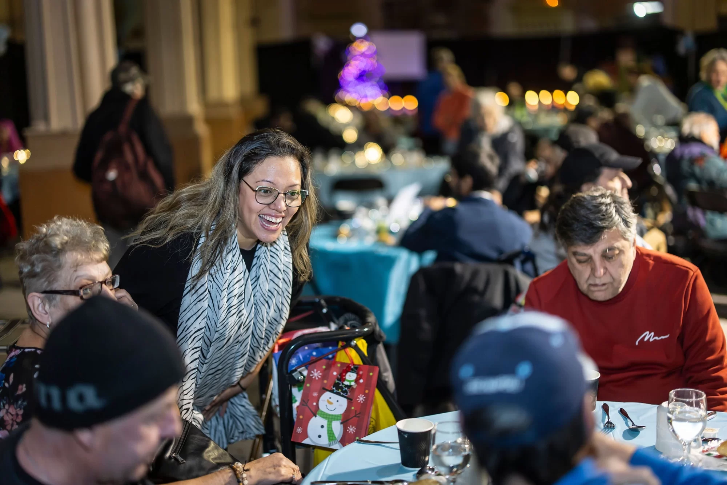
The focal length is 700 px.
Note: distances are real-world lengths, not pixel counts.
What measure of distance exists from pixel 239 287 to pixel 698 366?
138 cm

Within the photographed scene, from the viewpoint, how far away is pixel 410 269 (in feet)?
12.7

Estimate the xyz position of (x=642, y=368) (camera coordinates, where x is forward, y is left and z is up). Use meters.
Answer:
(2.12, -0.85, -0.38)

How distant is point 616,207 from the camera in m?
2.07

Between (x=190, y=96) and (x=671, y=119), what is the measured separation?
231 inches

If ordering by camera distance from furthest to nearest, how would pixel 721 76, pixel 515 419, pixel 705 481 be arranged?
1. pixel 721 76
2. pixel 705 481
3. pixel 515 419

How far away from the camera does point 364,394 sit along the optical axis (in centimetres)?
203

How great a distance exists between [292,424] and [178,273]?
56 cm

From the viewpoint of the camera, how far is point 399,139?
8828mm

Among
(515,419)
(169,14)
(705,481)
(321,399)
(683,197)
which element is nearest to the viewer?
(515,419)

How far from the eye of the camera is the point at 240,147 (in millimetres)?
2074

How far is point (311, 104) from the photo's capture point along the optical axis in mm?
9023

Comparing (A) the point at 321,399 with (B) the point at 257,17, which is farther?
(B) the point at 257,17

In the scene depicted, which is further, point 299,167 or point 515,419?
point 299,167

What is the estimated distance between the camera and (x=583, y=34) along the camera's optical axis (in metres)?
15.0

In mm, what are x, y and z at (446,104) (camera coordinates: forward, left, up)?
(8633, -1036, 1710)

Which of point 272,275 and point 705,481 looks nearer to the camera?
point 705,481

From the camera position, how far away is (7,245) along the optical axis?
697 centimetres

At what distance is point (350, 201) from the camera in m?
6.38

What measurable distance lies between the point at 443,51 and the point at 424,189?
2.73m

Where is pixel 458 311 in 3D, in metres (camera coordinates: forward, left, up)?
(2.97, -0.41, -0.30)

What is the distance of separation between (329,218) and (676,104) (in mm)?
5108

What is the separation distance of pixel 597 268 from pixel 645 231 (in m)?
1.09
